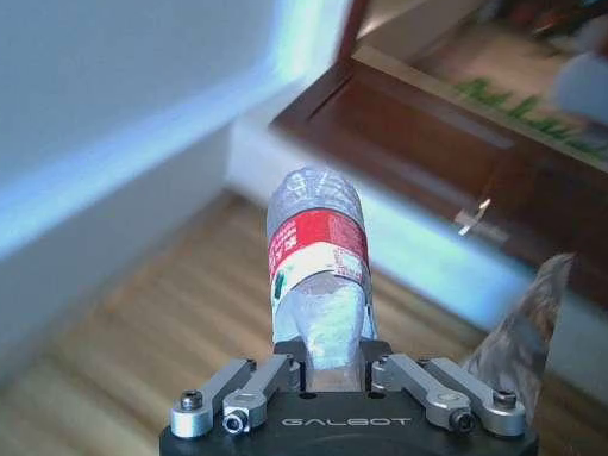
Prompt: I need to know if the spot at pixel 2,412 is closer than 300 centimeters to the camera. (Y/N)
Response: Y

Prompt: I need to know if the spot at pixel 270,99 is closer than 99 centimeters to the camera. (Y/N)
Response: N

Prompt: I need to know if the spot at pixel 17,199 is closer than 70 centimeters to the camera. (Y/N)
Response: N

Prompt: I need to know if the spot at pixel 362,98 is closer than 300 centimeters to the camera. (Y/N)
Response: Y

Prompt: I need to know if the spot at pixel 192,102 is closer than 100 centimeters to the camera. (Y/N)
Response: N

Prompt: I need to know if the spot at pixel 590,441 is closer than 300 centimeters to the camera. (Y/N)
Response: Y

